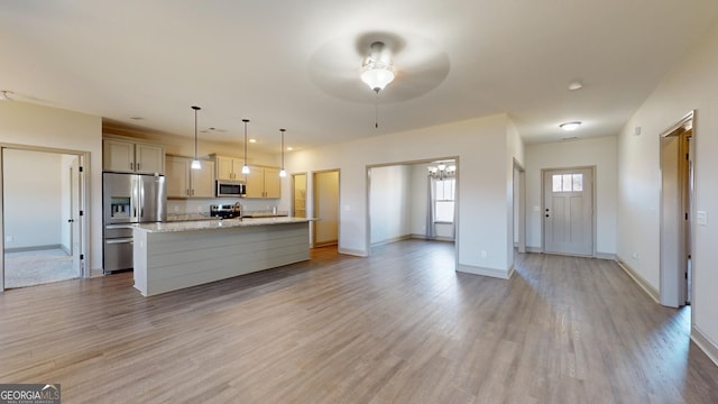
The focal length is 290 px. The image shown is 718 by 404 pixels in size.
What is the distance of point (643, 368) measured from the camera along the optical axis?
2205mm

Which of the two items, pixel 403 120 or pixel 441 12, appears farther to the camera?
pixel 403 120

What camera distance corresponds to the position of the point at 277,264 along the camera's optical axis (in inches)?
217

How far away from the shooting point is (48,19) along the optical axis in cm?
229

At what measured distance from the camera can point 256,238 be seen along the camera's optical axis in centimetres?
514

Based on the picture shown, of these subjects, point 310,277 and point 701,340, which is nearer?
point 701,340

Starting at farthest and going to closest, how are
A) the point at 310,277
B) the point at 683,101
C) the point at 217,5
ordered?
the point at 310,277 → the point at 683,101 → the point at 217,5

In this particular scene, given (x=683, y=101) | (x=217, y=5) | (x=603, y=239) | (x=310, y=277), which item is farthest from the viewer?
(x=603, y=239)

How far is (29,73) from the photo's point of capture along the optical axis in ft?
10.6

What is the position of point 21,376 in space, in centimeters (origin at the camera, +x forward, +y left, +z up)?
(210, 248, -128)

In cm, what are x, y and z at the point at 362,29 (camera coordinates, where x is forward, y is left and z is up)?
(238, -3, 144)

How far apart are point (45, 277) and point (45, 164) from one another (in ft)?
14.3

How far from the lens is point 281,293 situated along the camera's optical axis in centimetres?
397

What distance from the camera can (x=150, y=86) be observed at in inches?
142

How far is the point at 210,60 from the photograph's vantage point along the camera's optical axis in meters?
2.96

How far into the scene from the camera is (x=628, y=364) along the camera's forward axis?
226 cm

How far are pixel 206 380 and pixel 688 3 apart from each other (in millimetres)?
4432

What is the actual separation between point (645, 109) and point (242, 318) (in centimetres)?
606

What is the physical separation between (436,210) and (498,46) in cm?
716

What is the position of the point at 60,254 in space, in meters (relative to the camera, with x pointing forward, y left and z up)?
(6.71, 7.02, -1.22)

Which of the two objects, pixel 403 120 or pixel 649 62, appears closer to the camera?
pixel 649 62

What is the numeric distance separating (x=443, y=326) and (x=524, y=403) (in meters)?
1.16

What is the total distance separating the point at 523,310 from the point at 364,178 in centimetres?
415
